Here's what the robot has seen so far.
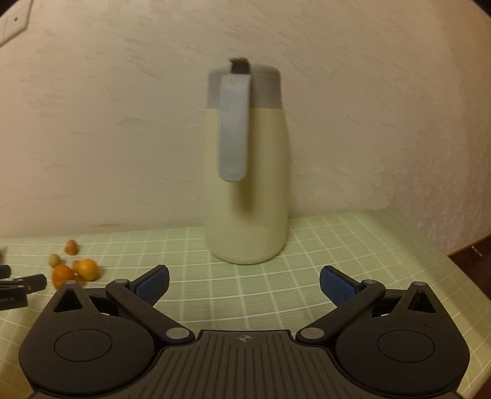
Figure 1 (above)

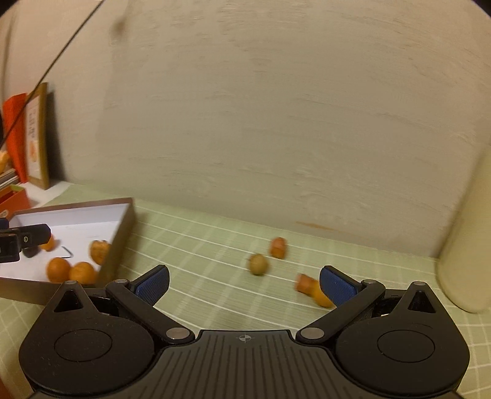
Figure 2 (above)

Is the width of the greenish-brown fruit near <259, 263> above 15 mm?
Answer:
Yes
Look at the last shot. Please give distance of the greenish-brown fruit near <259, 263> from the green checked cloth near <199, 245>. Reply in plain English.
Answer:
In the real scene, the greenish-brown fruit near <259, 263> and the green checked cloth near <199, 245> are separated by 103 mm, point to point.
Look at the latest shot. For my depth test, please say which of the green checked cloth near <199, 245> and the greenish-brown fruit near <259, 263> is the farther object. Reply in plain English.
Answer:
Of the two, the green checked cloth near <199, 245> and the greenish-brown fruit near <259, 263>, the farther is the green checked cloth.
